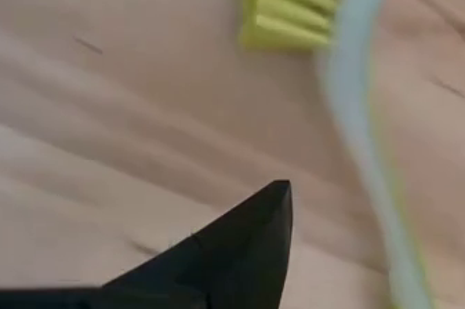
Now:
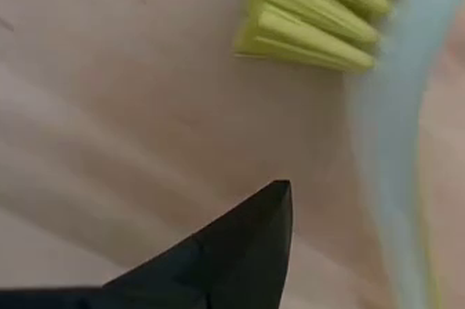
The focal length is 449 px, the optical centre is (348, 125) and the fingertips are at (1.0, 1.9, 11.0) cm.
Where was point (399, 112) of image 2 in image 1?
[354, 73]
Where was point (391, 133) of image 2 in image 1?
[350, 88]
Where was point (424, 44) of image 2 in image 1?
[361, 26]
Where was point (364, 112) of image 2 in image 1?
[330, 75]
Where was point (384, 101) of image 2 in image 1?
[342, 66]
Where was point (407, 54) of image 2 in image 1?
[351, 35]
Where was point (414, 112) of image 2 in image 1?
[364, 75]
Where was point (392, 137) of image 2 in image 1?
[352, 91]
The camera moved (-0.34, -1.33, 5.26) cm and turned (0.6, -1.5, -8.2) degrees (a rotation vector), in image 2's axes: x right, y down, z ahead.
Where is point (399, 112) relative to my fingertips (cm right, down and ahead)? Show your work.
Same point in image 1: (354, 73)
Lens distortion: small
Without the rotation = (354, 73) rotated by (-0.6, 1.5, 8.2) degrees = (373, 80)
Disparity in y = 80 - 112 = -32 px
Pixels from centre = 80 - 125 = -45 px
Depth = (focal length · move down - pixels from centre · move ahead) / disparity = (449 · (-1.33) - (-45) · 5.26) / (-32) = (-597.17 - (-236.7)) / (-32) = -360.47 / (-32) = 11.3 cm
Right of the camera = (x - centre x) · depth / focal length = (399 - 348) · 11.3 / 449 = 1.3 cm
Down from the camera = (y - centre y) · depth / focal length = (112 - 125) · 11.3 / 449 = -0.3 cm
From the fingertips = (right, down, depth) - fingertips = (1.3, -0.3, 11.3) - (1.0, 1.9, 11.0) = (0.3, -2.2, 0.3) cm
Would closing now pinch that exact spot? no
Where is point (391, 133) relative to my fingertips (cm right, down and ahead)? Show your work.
Same point in image 1: (350, 88)
Lens distortion: small
Without the rotation = (350, 88) rotated by (-0.6, 1.5, 8.2) degrees = (367, 94)
Disparity in y = 94 - 133 = -39 px
Pixels from centre = 94 - 125 = -31 px
Depth = (focal length · move down - pixels from centre · move ahead) / disparity = (449 · (-1.33) - (-31) · 5.26) / (-39) = (-597.17 - (-163.06)) / (-39) = -434.11 / (-39) = 11.1 cm
Right of the camera = (x - centre x) · depth / focal length = (391 - 348) · 11.1 / 449 = 1.1 cm
Down from the camera = (y - centre y) · depth / focal length = (133 - 125) · 11.1 / 449 = 0.2 cm
From the fingertips = (right, down, depth) - fingertips = (1.1, 0.2, 11.1) - (1.0, 1.9, 11.0) = (0.1, -1.7, 0.1) cm
Would closing now pinch that exact spot? maybe
